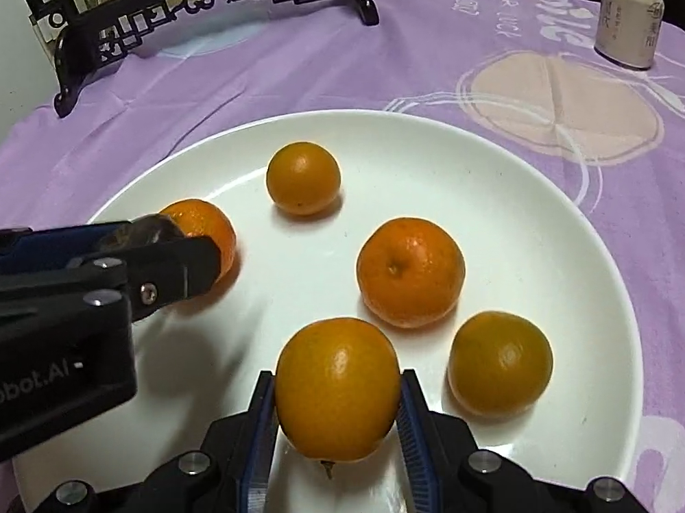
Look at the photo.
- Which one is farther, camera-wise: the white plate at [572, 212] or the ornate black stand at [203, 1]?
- the ornate black stand
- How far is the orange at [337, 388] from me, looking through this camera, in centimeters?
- roughly 10 cm
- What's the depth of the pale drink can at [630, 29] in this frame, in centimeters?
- roughly 27 cm
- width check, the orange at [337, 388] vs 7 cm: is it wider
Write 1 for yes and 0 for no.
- 0
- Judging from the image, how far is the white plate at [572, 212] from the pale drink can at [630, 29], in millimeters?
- roughly 286 mm
